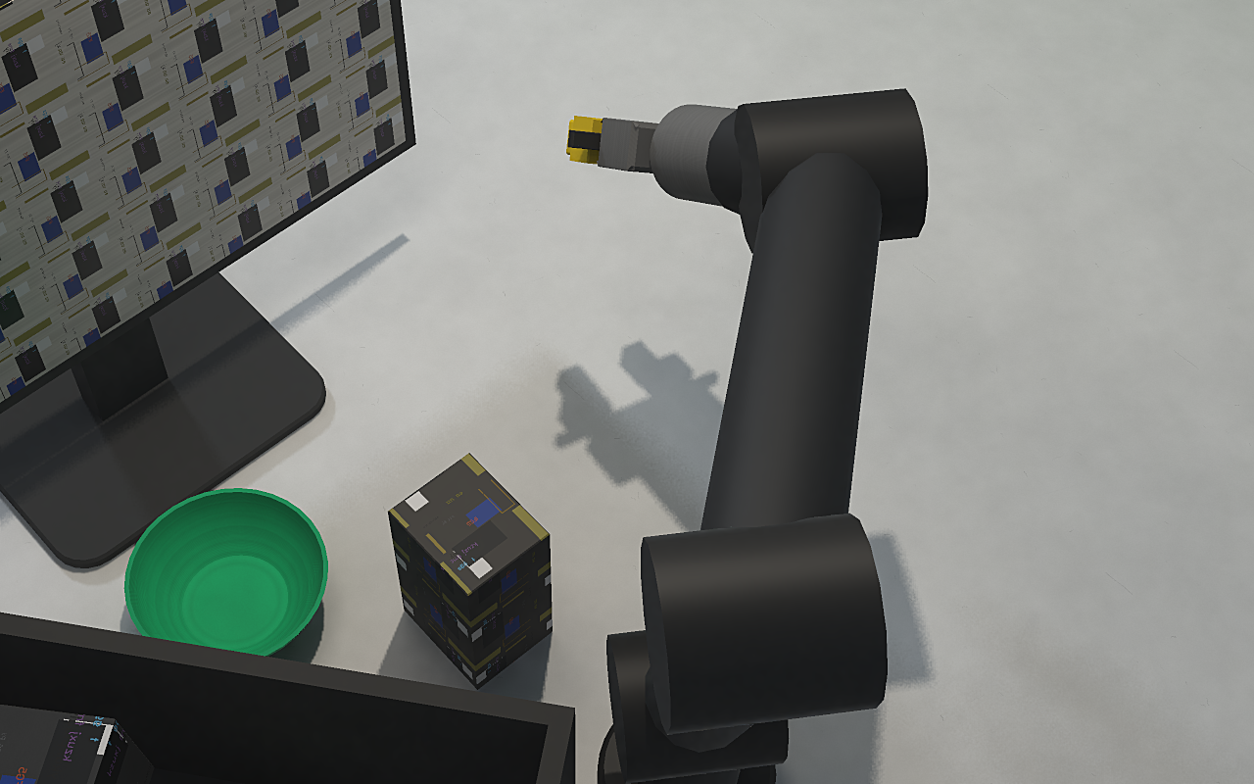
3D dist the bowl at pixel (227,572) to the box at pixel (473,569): 0.22 m.
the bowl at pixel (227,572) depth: 1.27 m.
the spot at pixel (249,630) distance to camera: 1.25 m.
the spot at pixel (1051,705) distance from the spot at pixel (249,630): 0.52 m.
